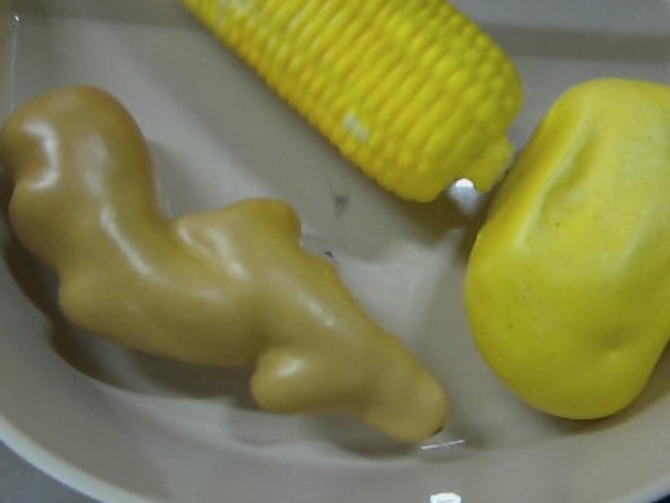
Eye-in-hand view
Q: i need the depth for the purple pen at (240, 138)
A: No purple pen in view
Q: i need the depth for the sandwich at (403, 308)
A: Not found
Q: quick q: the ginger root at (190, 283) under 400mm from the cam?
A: Yes
